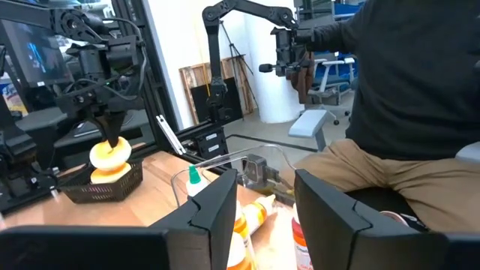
To touch the orange bottle located at (301, 256), the robot must shift its gripper 5.0 cm right, 14.3 cm down and 9.4 cm forward.
